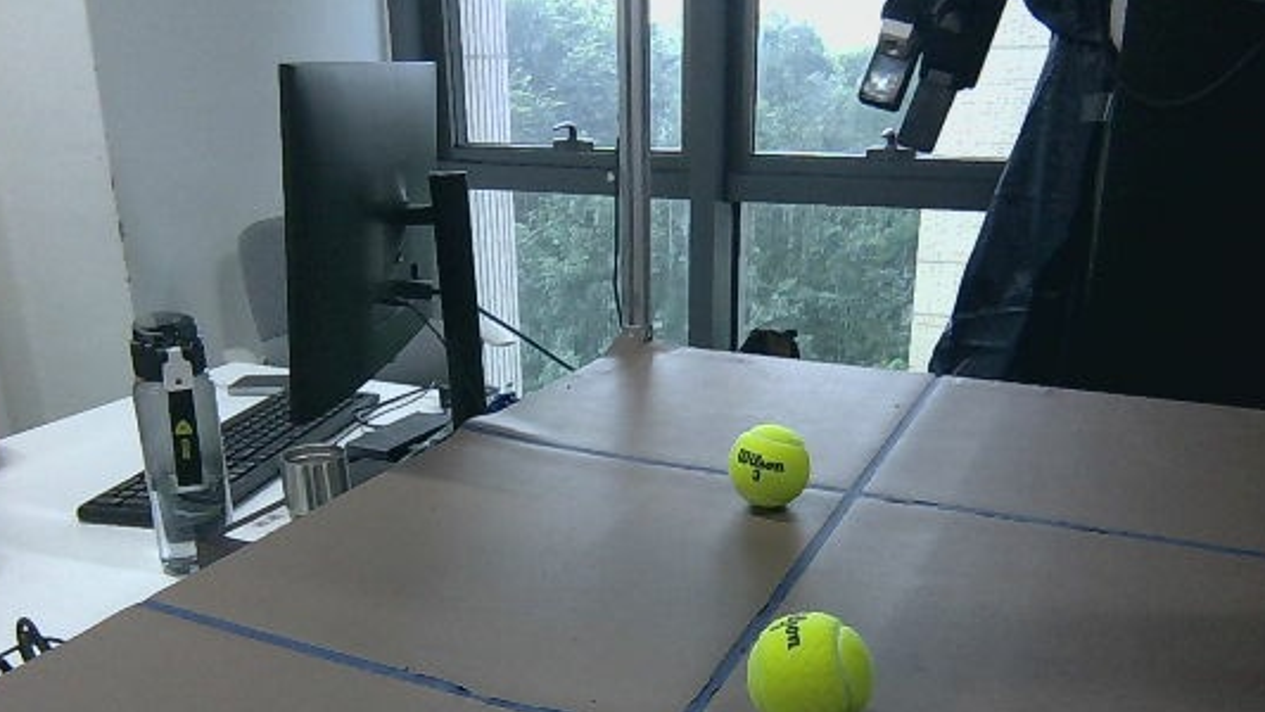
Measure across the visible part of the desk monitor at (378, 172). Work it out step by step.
Real span ≈ 31.5 cm
Opposite edges: (375, 62), (385, 366)
Span in the image = √((385 - 375)² + (366 - 62)²) = 304 px
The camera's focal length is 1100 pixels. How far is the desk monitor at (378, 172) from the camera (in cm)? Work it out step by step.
Distance from the camera = focal length × real span / span in the image = 1100 × 31.5 / 304 = 114.0 cm
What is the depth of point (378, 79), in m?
1.14
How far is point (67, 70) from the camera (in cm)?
210.7
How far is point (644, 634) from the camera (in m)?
0.72
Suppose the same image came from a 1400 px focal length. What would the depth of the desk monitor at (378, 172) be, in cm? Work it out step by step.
Distance from the camera = focal length × real span / span in the image = 1400 × 31.5 / 304 = 145.1 cm
